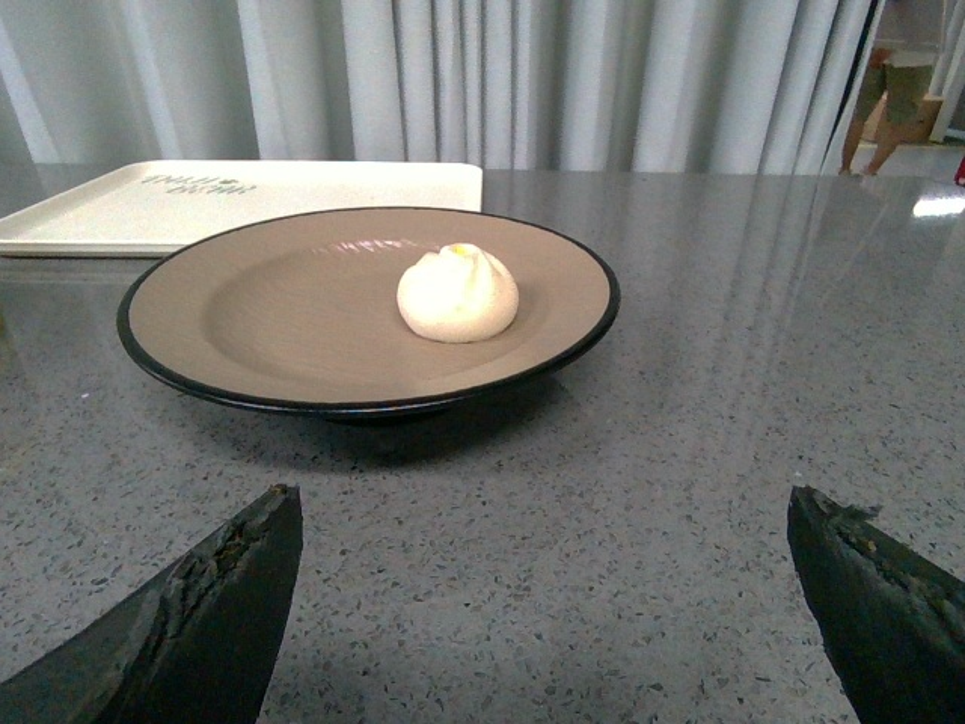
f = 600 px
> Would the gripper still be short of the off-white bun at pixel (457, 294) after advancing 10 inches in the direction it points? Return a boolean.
false
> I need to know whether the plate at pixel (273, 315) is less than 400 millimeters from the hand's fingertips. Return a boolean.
true
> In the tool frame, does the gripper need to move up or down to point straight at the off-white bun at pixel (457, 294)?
down
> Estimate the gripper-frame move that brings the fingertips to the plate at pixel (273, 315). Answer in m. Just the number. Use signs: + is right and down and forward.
-0.113, 0.057, 0.196
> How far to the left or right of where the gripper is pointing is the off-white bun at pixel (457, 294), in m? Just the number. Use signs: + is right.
-0.020
